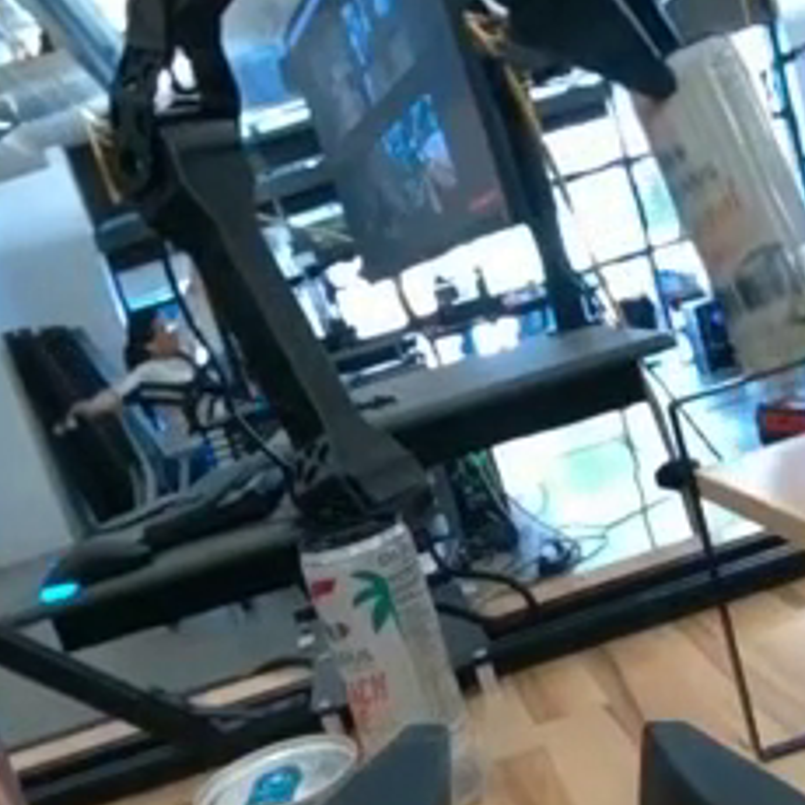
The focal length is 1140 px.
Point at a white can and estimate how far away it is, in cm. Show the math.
Location: (733, 183)
Edges: (687, 230), (797, 183)
Apparent size = √((797 − 687)² + (230 − 183)²) = 120 px
True size ≈ 5.3 cm
Depth = focal length × true size / apparent size = 1140 × 5.3 / 120 = 50.4 cm
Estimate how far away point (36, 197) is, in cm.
487.9
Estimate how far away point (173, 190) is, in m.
0.70
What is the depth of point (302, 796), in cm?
32.8
